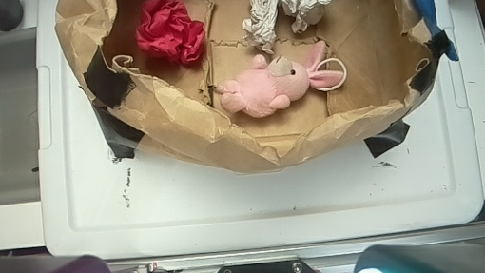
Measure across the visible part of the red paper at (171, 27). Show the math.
True size ≈ 5.5 cm
Edge pixels: (141, 20), (206, 36)
Size in the image = sqrt((206 - 141)^2 + (36 - 20)^2) = 67 px
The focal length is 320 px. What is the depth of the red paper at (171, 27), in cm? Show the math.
Depth = focal length * true size / size in the image = 320 * 5.5 / 67 = 26.3 cm
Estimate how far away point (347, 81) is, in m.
0.281
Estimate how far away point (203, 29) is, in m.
0.292
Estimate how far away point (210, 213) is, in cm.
28.6
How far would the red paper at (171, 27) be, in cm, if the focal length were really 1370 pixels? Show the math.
Depth = focal length * true size / size in the image = 1370 * 5.5 / 67 = 112.5 cm
